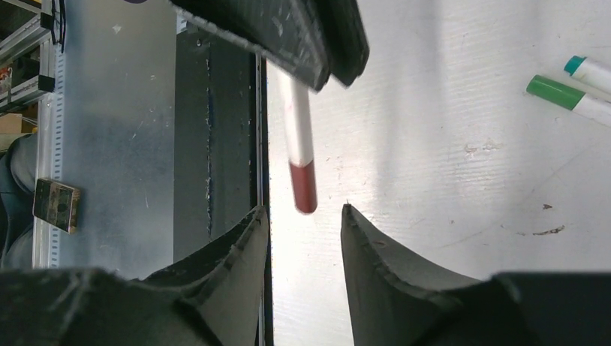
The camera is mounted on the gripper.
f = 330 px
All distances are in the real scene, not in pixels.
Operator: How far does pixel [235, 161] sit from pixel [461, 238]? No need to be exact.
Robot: 24 cm
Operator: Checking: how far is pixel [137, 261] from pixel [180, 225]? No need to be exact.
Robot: 11 cm
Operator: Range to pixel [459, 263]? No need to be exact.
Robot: 24 cm
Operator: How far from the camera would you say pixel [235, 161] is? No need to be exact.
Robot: 37 cm
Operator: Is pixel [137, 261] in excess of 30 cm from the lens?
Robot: Yes
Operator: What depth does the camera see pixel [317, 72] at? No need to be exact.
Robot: 11 cm
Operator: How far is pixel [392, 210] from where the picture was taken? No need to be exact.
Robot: 27 cm
